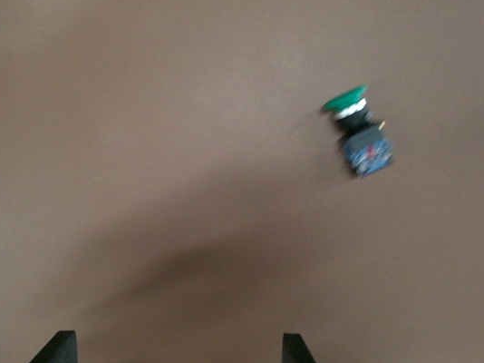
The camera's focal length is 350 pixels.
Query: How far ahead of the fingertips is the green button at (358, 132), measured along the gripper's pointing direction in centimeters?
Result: 17.6
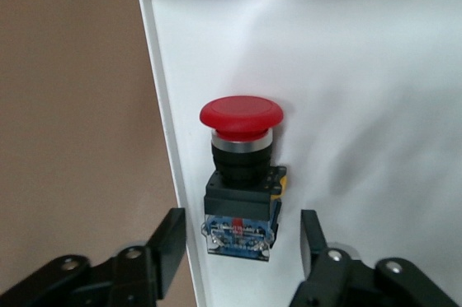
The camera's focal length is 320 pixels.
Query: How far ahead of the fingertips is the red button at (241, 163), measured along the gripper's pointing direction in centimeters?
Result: 2.1
